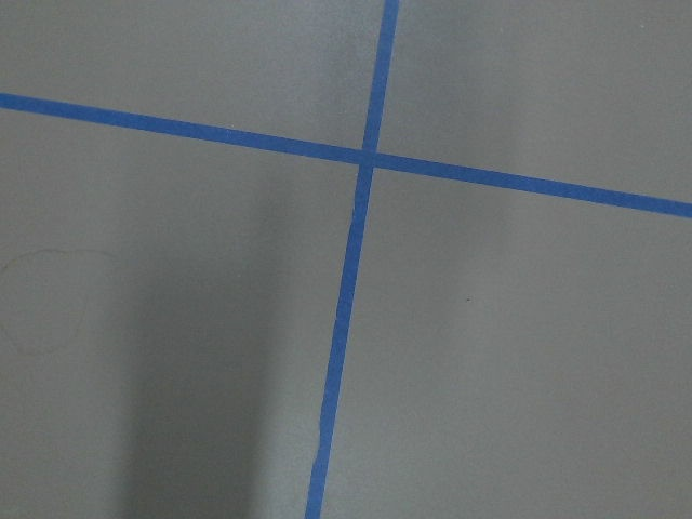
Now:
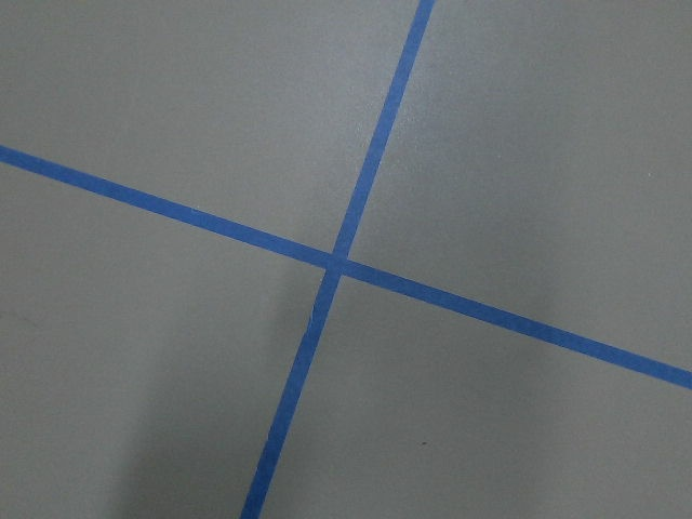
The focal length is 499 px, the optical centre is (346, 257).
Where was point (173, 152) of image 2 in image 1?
[197, 78]
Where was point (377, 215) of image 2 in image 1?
[397, 107]
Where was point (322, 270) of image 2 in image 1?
[356, 166]
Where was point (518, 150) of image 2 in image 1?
[518, 22]
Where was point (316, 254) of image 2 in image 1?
[347, 152]
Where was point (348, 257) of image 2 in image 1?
[377, 151]
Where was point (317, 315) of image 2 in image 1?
[358, 206]
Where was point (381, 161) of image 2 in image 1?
[391, 54]
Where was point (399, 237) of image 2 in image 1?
[419, 124]
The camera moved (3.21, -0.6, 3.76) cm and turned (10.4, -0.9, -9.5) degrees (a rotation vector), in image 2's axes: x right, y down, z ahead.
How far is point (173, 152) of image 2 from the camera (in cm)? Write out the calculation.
In image 1: (197, 78)
Lens distortion: small
Without the rotation = (197, 78) rotated by (-10.4, 0.9, 9.5) degrees = (235, 155)
Disparity in x = 235 − 173 = 62 px
Pixels from centre = 235 − 346 = -111 px
Depth = (focal length × move right − pixels from centre × move ahead) / disparity = (499 × 3.21 − (-111) × 3.76) / 62 = (1601.79 − (-417.36)) / 62 = 2019.15 / 62 = 32.6 cm
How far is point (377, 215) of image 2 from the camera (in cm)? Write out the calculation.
In image 1: (397, 107)
Lens distortion: small
Without the rotation = (397, 107) rotated by (-10.4, 0.9, 9.5) degrees = (419, 212)
Disparity in x = 419 − 377 = 42 px
Pixels from centre = 419 − 346 = 73 px
Depth = (focal length × move right − pixels from centre × move ahead) / disparity = (499 × 3.21 − 73 × 3.76) / 42 = (1601.79 − 274.48) / 42 = 1327.31 / 42 = 31.6 cm
